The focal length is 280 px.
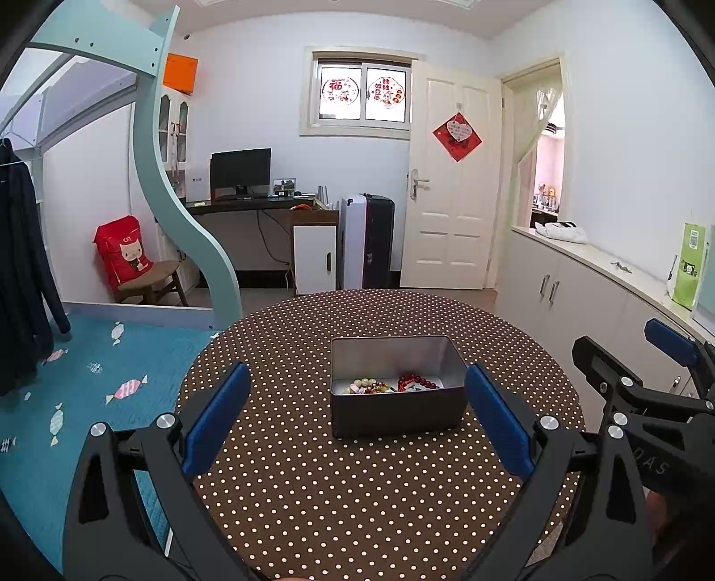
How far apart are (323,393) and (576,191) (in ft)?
5.737

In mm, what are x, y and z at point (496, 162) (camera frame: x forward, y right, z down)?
(1987, 1202, -1097)

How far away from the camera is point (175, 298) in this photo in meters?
1.652

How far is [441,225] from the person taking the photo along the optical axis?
2204 mm

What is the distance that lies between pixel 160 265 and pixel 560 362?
2.335 meters

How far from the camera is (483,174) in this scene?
2.032 metres

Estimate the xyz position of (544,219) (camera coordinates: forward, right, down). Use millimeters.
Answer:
(3958, 3310, -1220)

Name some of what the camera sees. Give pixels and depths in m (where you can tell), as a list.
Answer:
- red bead bracelet [418, 381]
- blue-covered bed [89, 380]
- white door [451, 192]: 2.096 m
- monitor [241, 170]: 1.906 m
- grey metal tin [397, 420]: 0.252 m
- round table [313, 492]: 0.195 m

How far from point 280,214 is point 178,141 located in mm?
1138

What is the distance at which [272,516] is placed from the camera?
16.5cm

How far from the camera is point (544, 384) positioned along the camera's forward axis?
0.319m

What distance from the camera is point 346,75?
186.1 centimetres

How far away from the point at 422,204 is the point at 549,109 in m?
1.408

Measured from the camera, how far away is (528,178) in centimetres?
212.2

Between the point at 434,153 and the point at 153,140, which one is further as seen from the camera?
the point at 434,153

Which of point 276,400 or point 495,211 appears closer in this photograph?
point 276,400

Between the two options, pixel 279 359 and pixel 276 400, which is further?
pixel 279 359

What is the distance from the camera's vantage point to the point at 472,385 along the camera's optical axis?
10.1 cm
